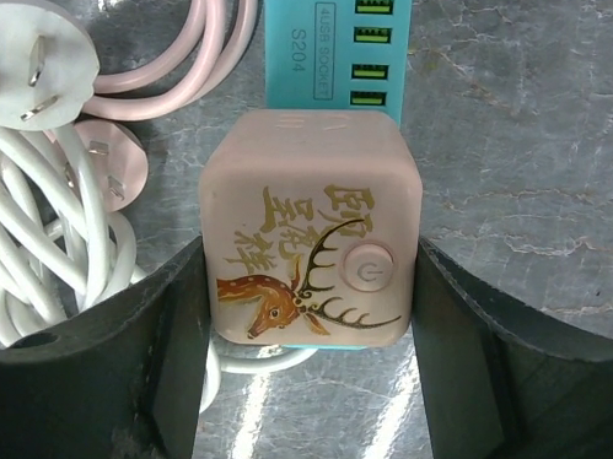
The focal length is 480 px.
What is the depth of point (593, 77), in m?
0.21
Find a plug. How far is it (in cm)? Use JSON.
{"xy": [23, 64], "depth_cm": 12.2}
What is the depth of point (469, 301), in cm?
9.2
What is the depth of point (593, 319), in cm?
26.3
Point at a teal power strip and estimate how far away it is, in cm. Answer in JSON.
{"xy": [338, 11], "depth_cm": 16.1}
